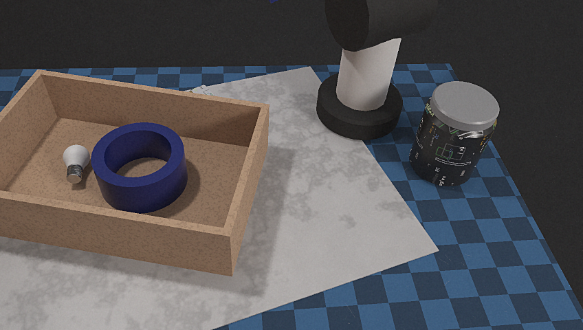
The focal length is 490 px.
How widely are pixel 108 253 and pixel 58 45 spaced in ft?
5.337

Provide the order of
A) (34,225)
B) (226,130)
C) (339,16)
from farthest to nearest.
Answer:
1. (226,130)
2. (339,16)
3. (34,225)

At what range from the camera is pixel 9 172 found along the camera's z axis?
1.928 feet

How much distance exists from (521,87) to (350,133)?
147.6 cm

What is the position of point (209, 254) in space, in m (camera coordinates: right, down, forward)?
(-0.083, 0.090, 0.498)

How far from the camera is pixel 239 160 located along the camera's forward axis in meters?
0.636

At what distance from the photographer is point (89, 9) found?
207.6cm

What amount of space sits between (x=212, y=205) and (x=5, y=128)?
0.834 feet

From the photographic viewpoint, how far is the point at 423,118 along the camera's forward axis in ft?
1.960

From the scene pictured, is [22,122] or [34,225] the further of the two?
[22,122]

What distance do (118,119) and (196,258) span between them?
25.3 centimetres

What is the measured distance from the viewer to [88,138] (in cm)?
64.7

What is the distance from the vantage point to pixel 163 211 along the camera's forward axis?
574mm

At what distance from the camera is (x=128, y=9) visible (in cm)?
209.4

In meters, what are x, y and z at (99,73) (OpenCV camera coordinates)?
(-0.293, -0.139, 0.747)

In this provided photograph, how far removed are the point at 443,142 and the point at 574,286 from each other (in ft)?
3.219

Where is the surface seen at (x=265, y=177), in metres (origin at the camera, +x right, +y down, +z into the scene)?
(-0.033, 0.015, 0.623)

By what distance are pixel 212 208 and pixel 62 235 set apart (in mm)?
162

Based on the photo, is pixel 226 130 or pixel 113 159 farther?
pixel 226 130

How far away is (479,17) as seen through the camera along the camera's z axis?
2.226 m

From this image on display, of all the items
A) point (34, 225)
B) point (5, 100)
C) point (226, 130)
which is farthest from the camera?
point (5, 100)

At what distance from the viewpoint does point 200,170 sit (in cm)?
62.1

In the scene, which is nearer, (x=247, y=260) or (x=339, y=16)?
(x=247, y=260)
